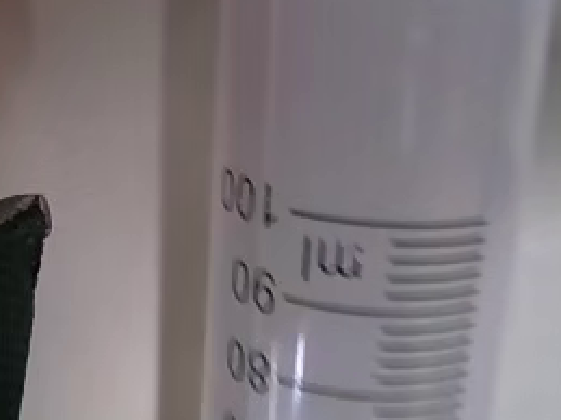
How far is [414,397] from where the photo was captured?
101 mm

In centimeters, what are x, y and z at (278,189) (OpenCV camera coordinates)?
(0.0, -0.2, 9.6)

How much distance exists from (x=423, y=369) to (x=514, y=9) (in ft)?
0.135

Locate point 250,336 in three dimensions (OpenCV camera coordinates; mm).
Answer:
(-4, 15, 103)

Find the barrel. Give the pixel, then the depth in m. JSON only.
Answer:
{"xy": [371, 353], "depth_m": 0.098}

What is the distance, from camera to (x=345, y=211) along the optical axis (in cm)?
9.4

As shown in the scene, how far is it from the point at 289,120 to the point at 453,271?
0.082 ft

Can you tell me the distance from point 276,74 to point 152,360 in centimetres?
5.0

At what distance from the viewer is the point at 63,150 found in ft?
0.373

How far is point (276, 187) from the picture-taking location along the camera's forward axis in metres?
0.096

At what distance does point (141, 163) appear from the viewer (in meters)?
0.114

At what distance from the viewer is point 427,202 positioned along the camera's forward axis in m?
0.094

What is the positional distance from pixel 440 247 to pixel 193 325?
4.2cm

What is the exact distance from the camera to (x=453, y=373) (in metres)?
0.103

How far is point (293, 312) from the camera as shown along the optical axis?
0.323ft
